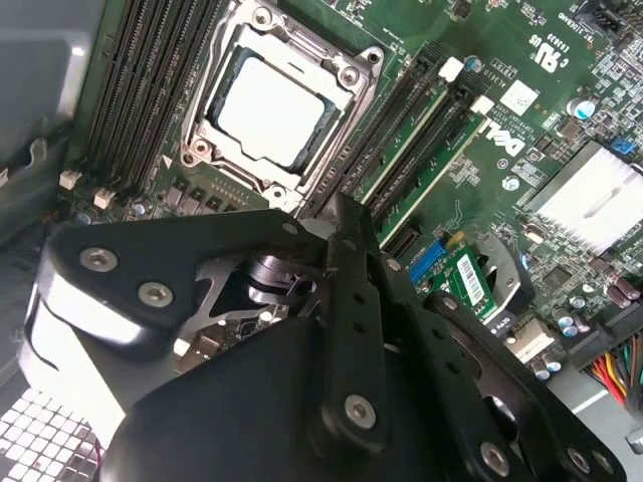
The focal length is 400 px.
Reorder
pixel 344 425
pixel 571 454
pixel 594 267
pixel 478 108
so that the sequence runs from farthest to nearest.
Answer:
pixel 594 267 > pixel 478 108 > pixel 571 454 > pixel 344 425

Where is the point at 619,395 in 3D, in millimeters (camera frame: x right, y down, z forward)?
(156, 82, 205)

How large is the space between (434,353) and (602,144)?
0.538 ft

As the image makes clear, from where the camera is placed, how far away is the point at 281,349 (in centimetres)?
8.0

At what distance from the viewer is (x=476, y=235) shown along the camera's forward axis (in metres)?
0.214

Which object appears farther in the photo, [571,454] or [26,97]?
[26,97]

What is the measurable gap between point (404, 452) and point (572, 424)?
50 mm

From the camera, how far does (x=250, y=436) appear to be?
62 millimetres

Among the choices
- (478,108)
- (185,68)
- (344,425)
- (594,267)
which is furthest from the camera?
(594,267)

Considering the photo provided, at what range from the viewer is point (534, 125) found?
0.617 ft

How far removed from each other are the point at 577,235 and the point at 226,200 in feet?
0.612

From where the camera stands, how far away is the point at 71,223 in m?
0.246

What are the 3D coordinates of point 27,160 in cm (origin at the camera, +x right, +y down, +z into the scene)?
(-15.0, -4.0, 20.1)

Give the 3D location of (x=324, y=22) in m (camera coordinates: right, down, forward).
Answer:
(0.002, -0.096, 0.177)

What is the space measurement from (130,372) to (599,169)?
0.672 feet

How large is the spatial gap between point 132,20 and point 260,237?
146 millimetres

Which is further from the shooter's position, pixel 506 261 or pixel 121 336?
pixel 506 261

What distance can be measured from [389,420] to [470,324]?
0.061 m

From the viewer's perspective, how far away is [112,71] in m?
0.197

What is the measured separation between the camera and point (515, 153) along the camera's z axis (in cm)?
19.5

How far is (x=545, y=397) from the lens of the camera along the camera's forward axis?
0.097m

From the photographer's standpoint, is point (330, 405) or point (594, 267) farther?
point (594, 267)

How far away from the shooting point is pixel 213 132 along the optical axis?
0.200m
